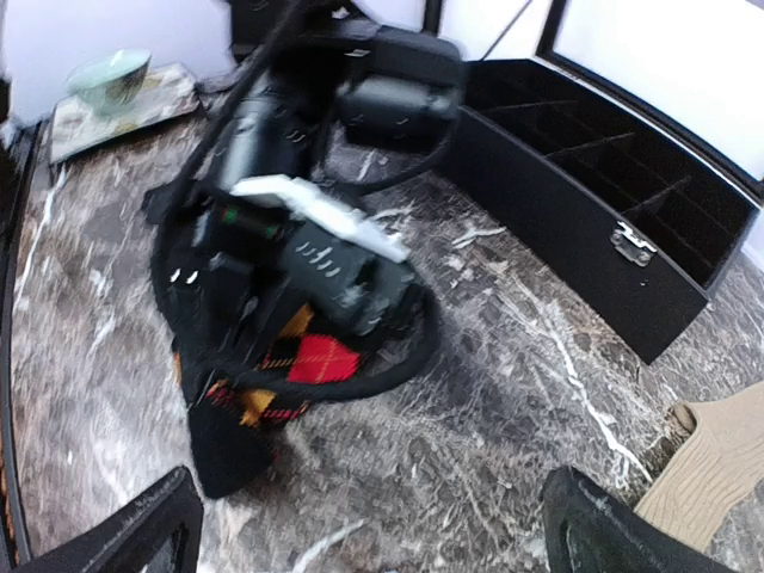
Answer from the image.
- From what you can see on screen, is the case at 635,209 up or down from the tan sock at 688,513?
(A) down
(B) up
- (B)
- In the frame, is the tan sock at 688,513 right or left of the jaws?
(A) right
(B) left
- (A)
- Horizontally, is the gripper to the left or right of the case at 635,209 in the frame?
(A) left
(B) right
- (A)
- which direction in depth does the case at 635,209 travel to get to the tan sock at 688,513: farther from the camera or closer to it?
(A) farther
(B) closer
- (B)
